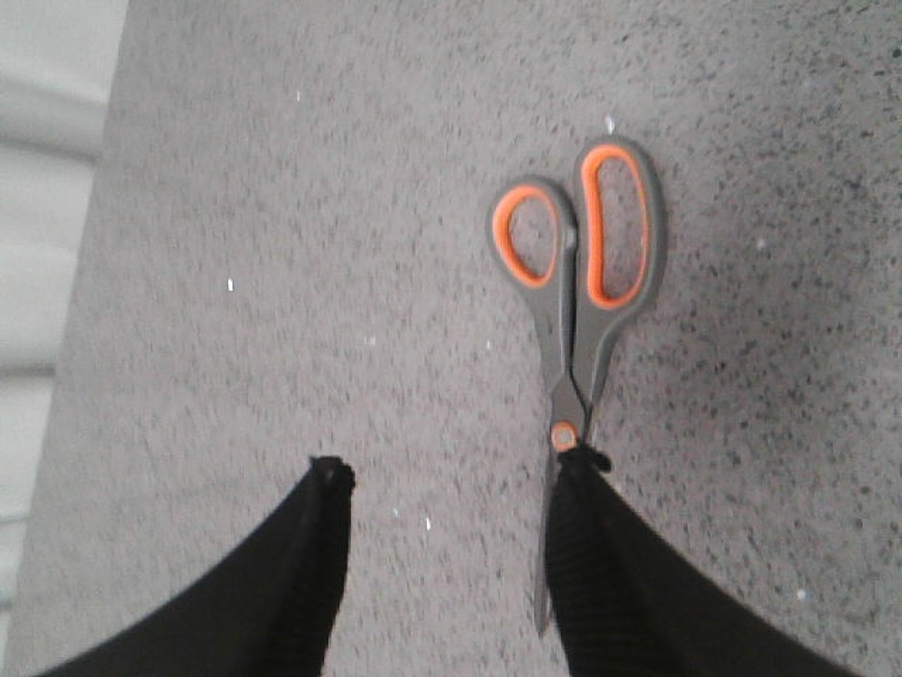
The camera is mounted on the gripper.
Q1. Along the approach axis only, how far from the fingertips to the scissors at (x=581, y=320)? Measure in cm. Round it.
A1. Counting only the direction the gripper points, the scissors at (x=581, y=320) is ahead of the jaw tips by 16 cm.

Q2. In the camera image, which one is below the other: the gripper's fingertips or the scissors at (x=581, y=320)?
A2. In the camera image, the gripper's fingertips are below the scissors at (x=581, y=320).

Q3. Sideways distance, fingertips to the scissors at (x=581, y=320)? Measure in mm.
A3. To line the gripper up with the scissors at (x=581, y=320), it needs to move 54 mm to the right.

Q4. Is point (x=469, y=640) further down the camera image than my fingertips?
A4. Yes.

